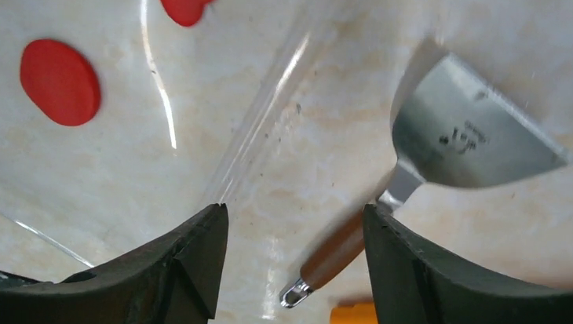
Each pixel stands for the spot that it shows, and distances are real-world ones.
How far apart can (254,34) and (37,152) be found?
8.91 inches

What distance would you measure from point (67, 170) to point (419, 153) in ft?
0.957

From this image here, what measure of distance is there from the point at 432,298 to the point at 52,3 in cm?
29.0

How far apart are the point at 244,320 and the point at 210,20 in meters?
0.275

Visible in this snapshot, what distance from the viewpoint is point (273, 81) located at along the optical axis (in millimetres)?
227

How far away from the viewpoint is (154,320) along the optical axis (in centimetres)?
7.8

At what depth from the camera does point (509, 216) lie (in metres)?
0.228

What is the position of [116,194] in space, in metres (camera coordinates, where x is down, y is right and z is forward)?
(0.029, -0.148, 0.302)

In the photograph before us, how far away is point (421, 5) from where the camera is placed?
0.615 feet

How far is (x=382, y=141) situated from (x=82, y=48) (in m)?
0.224

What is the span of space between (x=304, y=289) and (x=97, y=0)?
0.256 m

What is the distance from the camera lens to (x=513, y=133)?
178mm

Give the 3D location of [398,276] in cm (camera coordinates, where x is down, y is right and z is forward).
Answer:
(3.3, 3.3, 9.7)

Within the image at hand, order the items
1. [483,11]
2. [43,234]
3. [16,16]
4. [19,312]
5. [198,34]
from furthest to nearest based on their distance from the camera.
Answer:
[43,234] > [16,16] > [198,34] > [483,11] > [19,312]

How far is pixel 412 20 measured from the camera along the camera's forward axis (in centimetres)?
19.2

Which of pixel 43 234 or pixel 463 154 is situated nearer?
pixel 463 154

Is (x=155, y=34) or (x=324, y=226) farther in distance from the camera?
(x=324, y=226)

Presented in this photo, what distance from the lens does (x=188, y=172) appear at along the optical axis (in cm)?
27.4

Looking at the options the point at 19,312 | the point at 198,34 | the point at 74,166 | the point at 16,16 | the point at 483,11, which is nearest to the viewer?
the point at 19,312

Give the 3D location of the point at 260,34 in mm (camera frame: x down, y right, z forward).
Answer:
(-81, -16, 215)

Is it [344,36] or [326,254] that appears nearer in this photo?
[344,36]

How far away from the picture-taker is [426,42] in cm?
19.5

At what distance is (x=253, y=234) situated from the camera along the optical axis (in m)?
0.287
